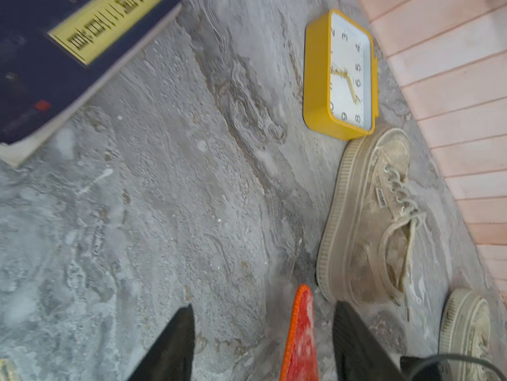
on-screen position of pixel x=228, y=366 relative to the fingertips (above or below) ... below
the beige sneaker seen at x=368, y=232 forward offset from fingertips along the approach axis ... 192 mm
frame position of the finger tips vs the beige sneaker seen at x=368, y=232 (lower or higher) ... lower
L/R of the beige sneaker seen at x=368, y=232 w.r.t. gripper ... right
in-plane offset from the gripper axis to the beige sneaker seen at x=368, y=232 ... right by 118 mm / down by 137 mm
